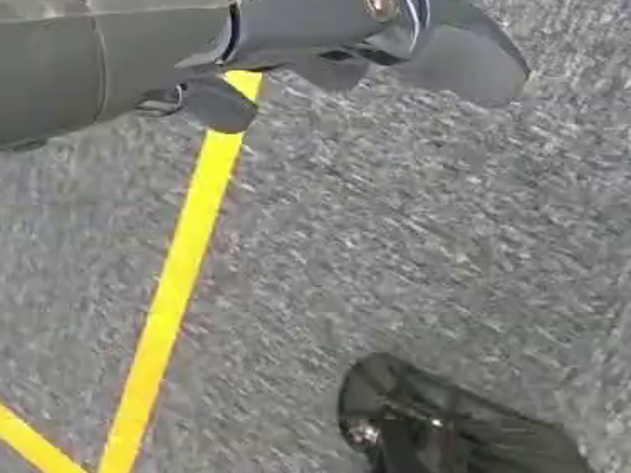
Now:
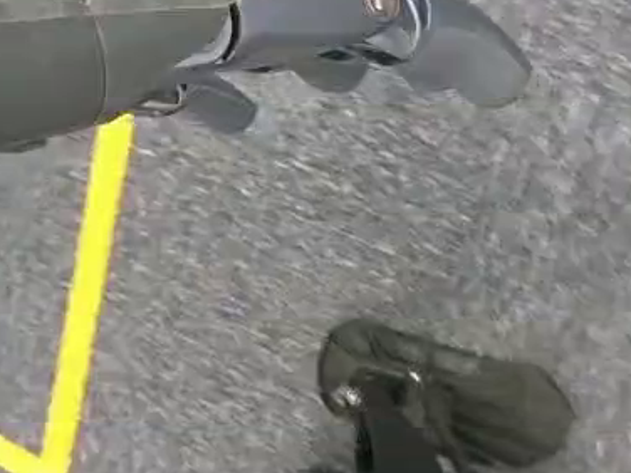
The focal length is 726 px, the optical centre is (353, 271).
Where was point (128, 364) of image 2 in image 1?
[199, 399]
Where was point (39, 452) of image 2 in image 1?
[94, 471]
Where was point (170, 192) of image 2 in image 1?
[267, 231]
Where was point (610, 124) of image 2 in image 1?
out of view
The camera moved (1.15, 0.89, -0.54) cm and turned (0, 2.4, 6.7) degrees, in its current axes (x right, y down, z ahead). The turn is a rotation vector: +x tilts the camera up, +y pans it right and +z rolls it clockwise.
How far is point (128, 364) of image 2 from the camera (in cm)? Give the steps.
Match in image 1: (199, 399)
Lens distortion: small
Corrected for the turn = (199, 399) rotated by (0, -2.4, -6.7) degrees = (183, 419)
Shift in x = 183 - 128 = 55 px
Pixels from centre = 183 - 353 = -170 px
Depth = (focal length × move right - pixels from centre × move ahead) / shift = (726 × 1.15 - (-170) × (-0.54)) / 55 = (834.9 - 91.8) / 55 = 743.1 / 55 = 13.5 cm
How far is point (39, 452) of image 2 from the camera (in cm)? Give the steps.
Match in image 1: (94, 471)
Lens distortion: small
Corrected for the turn = (94, 471) rotated by (0, -2.4, -6.7) degrees = (85, 505)
Shift in y = 505 - 452 = 53 px
Pixels from centre = 505 - 271 = 234 px
Depth = (focal length × move down - pixels from centre × move ahead) / shift = (726 × 0.89 - 234 × (-0.54)) / 53 = (646.14 - (-126.36)) / 53 = 772.5 / 53 = 14.6 cm
